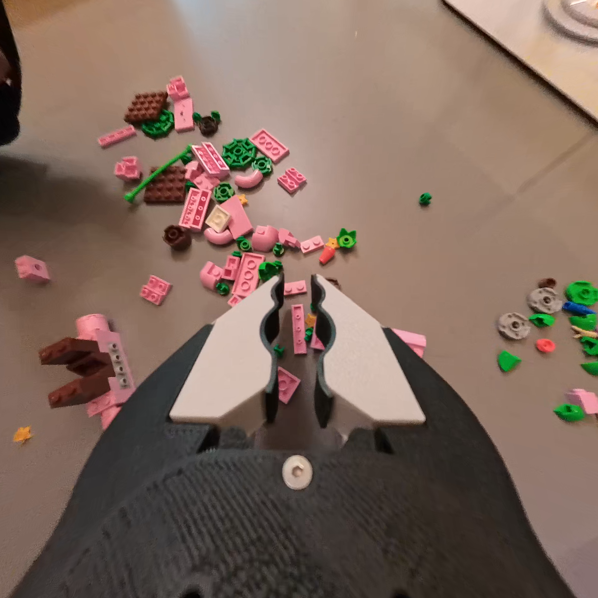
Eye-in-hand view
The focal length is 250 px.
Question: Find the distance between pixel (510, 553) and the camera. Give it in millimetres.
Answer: I'd estimate 40 millimetres.

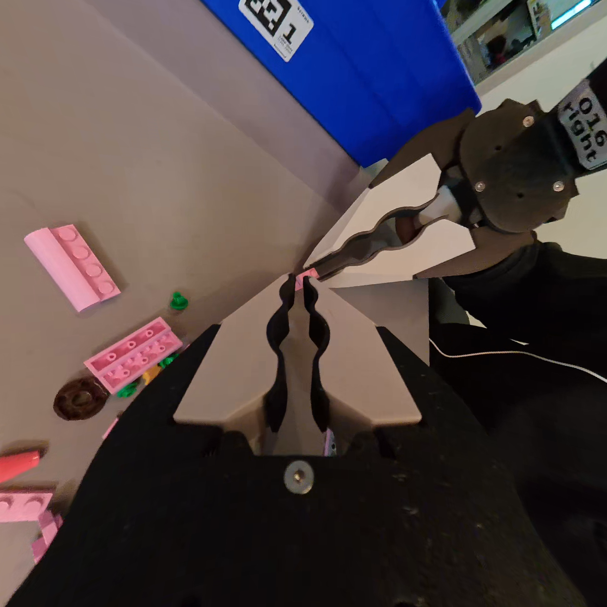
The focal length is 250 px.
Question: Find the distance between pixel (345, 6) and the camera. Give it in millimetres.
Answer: I'd estimate 147 millimetres.

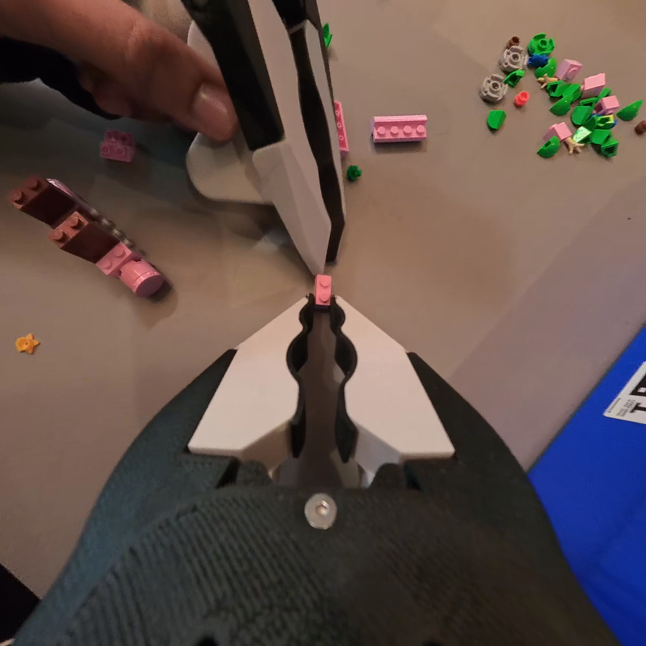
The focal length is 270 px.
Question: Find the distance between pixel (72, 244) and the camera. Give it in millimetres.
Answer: I'd estimate 116 millimetres.

